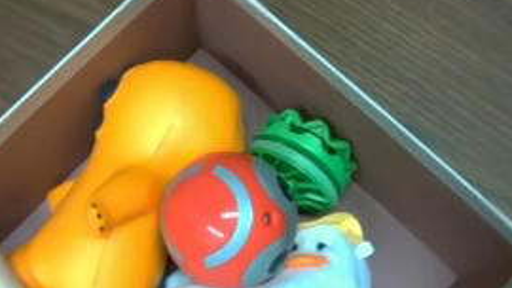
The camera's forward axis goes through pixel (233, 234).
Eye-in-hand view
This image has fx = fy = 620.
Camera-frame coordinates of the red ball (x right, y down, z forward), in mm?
-3, -5, 239

